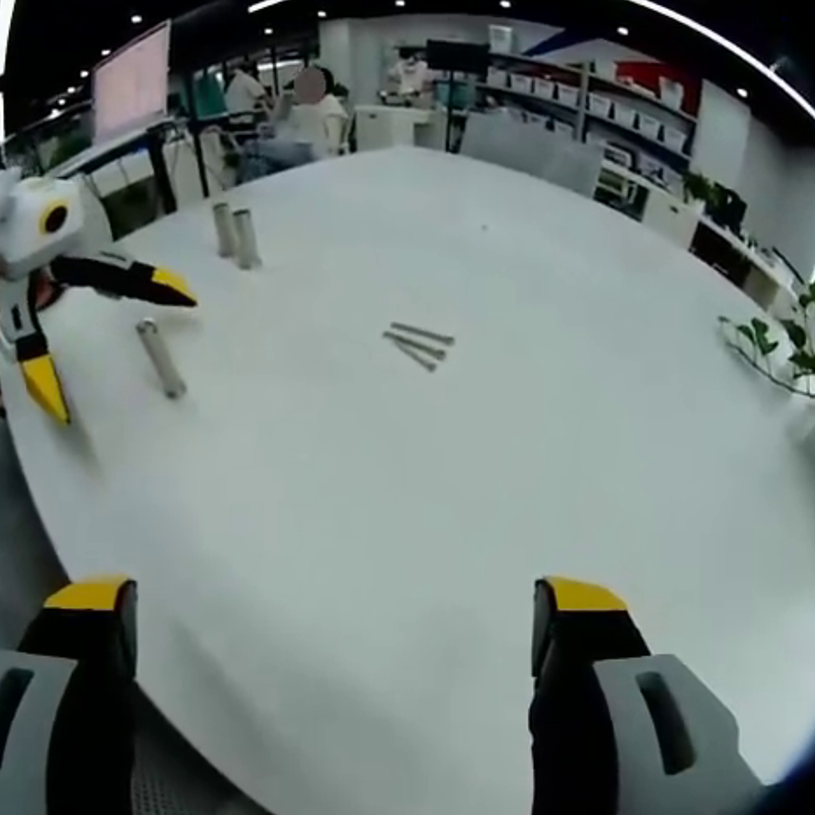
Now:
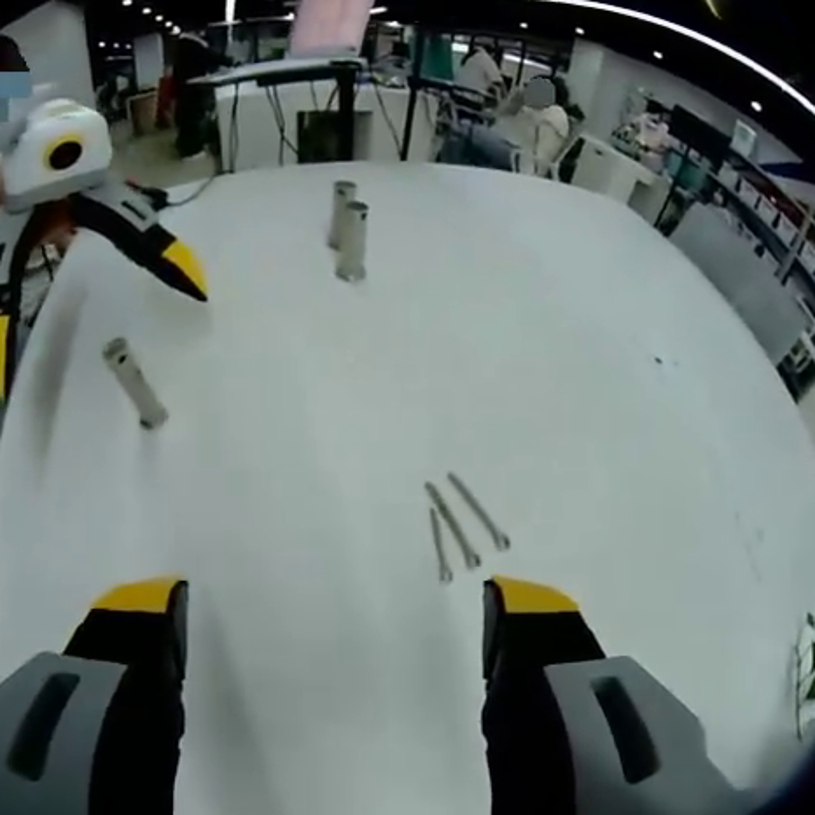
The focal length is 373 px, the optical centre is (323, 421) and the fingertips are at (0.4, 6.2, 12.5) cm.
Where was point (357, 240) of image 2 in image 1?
[249, 237]
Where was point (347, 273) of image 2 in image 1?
[250, 264]
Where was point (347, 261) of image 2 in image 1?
[245, 257]
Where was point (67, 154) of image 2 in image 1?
[56, 219]
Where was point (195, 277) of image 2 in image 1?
[183, 289]
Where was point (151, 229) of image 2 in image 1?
[133, 266]
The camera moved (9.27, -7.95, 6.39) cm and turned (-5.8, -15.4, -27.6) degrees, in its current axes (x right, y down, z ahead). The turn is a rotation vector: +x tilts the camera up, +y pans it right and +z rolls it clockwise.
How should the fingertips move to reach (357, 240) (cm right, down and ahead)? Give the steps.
Same point in image 1: (249, 237)
Lens distortion: noticeable, but triangulation still works here
Without the rotation = (249, 237) rotated by (5.8, 15.4, 27.6) degrees = (455, 195)
Shift in x = 455 - 357 = 98 px
Pixels from centre = 455 - 323 = 132 px
Depth = (focal length × move right - pixels from centre × move ahead) / shift = (373 × 9.27 - 132 × 6.39) / 98 = (3457.71 - 843.48) / 98 = 2614.23 / 98 = 26.7 cm
Right of the camera ≈ 2.7 cm
Down from the camera ≈ -14.2 cm
From the fingertips = (right, down, depth) - fingertips = (2.7, -14.2, 26.7) - (0.4, 6.2, 12.5) = (2.3, -20.4, 14.2) cm
Between the fingers? no
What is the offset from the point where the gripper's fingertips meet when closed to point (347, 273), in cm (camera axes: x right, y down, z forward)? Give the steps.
Same point in image 1: (250, 264)
Lens distortion: small
Without the rotation = (250, 264) rotated by (5.8, 15.4, 27.6) degrees = (442, 224)
Shift in x = 442 - 347 = 95 px
Pixels from centre = 442 - 323 = 119 px
Depth = (focal length × move right - pixels from centre × move ahead) / shift = (373 × 9.27 - 119 × 6.39) / 95 = (3457.71 - 760.41) / 95 = 2697.3 / 95 = 28.4 cm
Right of the camera ≈ 1.9 cm
Down from the camera ≈ -11.9 cm
From the fingertips = (right, down, depth) - fingertips = (1.9, -11.9, 28.4) - (0.4, 6.2, 12.5) = (1.5, -18.1, 15.9) cm
Between the fingers? no
